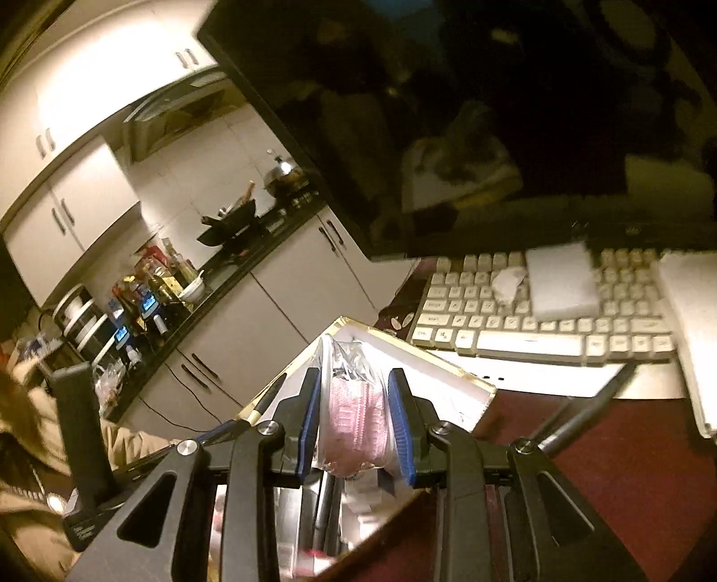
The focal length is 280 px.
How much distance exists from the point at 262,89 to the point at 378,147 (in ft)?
0.522

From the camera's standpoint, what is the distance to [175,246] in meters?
1.141

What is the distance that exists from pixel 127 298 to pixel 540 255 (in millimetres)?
1336

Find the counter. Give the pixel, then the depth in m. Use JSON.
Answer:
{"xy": [251, 263], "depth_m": 0.945}

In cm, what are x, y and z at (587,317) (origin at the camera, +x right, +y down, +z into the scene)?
(20.7, 1.2, 18.4)

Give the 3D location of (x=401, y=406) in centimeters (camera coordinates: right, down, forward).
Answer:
(1.6, 3.6, 9.3)

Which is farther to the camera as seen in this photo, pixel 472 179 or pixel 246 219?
pixel 246 219

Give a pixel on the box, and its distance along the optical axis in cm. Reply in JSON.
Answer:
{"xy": [448, 380], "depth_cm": 23.7}

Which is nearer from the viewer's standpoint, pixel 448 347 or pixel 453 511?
pixel 453 511

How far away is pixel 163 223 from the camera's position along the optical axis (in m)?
1.089

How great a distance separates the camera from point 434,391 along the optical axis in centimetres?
24.7

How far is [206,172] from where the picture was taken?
120.9 centimetres

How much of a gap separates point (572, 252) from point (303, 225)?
1.009 meters

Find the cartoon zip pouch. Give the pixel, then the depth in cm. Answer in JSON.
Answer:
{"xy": [353, 403], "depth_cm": 11.0}

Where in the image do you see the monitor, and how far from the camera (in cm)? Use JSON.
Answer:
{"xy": [448, 111], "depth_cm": 18.9}

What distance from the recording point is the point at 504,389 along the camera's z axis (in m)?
0.217

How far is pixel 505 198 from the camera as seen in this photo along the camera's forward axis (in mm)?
227

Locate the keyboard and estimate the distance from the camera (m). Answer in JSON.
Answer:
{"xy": [538, 313], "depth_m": 0.212}

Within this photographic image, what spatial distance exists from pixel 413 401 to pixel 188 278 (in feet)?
3.955

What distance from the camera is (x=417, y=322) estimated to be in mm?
302

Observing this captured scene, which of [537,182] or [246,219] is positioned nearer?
[537,182]

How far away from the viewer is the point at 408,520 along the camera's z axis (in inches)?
6.65
